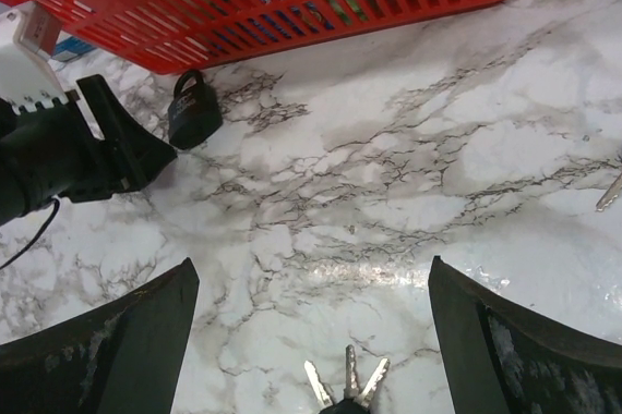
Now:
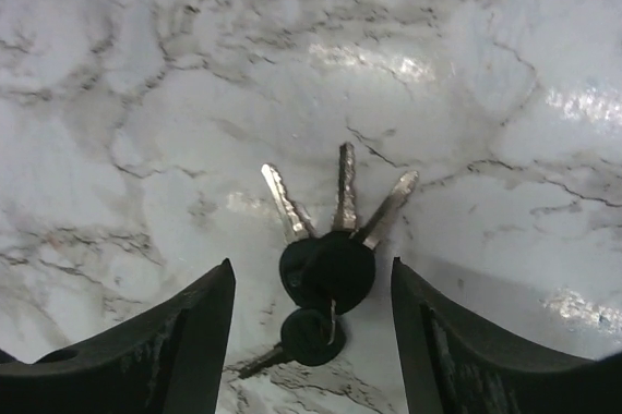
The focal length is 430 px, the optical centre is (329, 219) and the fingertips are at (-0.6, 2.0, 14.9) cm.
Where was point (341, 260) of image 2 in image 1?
out of view
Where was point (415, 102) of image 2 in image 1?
[382, 320]
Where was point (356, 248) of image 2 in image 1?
[357, 408]
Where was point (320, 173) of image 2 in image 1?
[337, 364]
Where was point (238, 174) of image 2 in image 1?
[292, 369]
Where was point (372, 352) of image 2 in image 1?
out of view
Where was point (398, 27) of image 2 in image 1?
[369, 282]
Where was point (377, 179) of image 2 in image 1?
[367, 364]
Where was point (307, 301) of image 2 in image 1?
out of view
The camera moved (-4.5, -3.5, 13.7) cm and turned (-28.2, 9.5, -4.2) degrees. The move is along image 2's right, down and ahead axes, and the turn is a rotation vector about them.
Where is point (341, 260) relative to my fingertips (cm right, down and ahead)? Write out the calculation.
Match in image 1: out of view, so can't triangulate
Depth ~ 16.8 cm
Right of the camera = (x - centre x) * depth / focal length = (341 - 329) * 16.8 / 430 = 0.5 cm
Down from the camera = (y - centre y) * depth / focal length = (260 - 219) * 16.8 / 430 = 1.6 cm
Offset = (right, down, depth) - fingertips = (0.5, 1.6, 16.8) - (-0.6, 2.0, 14.9) = (1.1, -0.4, 1.9) cm
Between the fingers? maybe
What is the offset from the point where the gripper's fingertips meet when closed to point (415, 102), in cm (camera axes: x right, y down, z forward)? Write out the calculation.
Match in image 1: (382, 320)
Lens distortion: small
Corrected for the turn = (382, 320) rotated by (28.2, -9.5, 4.2) degrees = (310, 105)
Parallax in x = 310 - 415 = -105 px
Pixels from centre = 310 - 329 = -19 px
Depth = (focal length * move right - pixels from centre * move ahead) / parallax = (430 * (-4.5) - (-19) * 13.7) / (-105) = (-1935 - (-260.3)) / (-105) = -1674.7 / (-105) = 15.9 cm
Right of the camera = (x - centre x) * depth / focal length = (415 - 329) * 15.9 / 430 = 3.2 cm
Down from the camera = (y - centre y) * depth / focal length = (102 - 219) * 15.9 / 430 = -4.3 cm
Offset = (right, down, depth) - fingertips = (3.2, -4.3, 15.9) - (-0.6, 2.0, 14.9) = (3.8, -6.3, 1.0) cm
Between the fingers? no
